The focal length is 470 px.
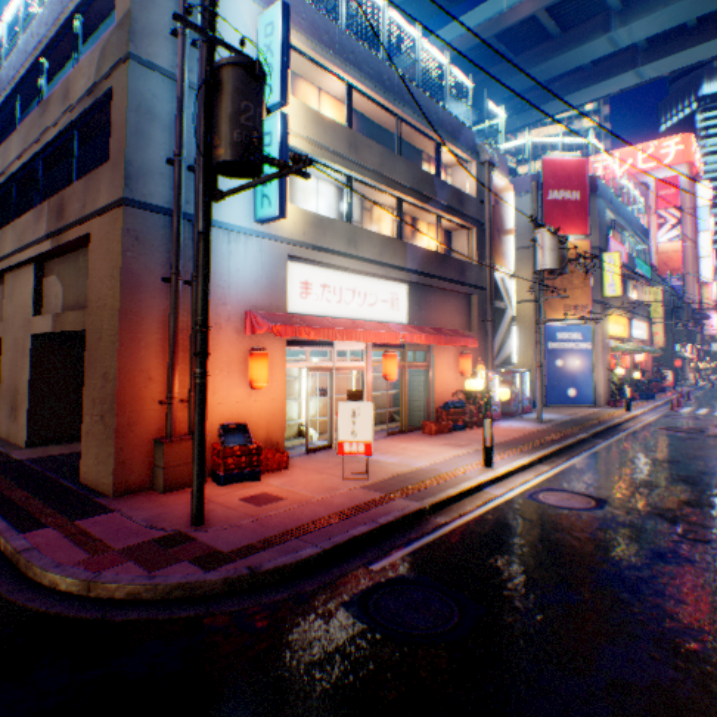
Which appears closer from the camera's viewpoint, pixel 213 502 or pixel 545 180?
pixel 213 502

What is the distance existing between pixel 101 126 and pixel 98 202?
2.88 m

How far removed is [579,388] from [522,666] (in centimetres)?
2387

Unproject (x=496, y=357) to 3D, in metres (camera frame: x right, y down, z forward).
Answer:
(6.26, -0.12, 22.15)

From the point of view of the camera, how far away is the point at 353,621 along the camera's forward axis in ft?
18.0

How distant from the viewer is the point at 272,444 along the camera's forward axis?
472 inches

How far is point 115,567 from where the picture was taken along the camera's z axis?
6076 millimetres

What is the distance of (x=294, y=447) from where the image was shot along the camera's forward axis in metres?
14.0

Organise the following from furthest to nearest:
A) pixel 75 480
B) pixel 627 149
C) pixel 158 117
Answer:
pixel 627 149 > pixel 75 480 > pixel 158 117

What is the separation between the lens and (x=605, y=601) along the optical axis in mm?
6155

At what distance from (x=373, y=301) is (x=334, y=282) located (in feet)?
6.64

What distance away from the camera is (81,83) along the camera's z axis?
10.4 m

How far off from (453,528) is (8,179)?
16.8m

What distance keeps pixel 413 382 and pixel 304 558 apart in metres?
12.6

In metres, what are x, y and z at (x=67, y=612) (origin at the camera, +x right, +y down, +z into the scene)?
(-3.31, 2.86, 5.38)

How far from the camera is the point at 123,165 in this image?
8.92 meters

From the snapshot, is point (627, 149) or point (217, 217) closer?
point (217, 217)

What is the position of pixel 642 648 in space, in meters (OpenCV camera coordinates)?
(2.86, 2.91, 5.23)

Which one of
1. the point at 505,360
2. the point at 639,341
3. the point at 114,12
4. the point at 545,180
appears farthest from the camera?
the point at 639,341

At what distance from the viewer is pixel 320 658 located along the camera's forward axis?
482 cm

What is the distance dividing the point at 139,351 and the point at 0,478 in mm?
4354

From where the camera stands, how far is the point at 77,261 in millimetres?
11725

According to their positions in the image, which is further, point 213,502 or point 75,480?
point 75,480
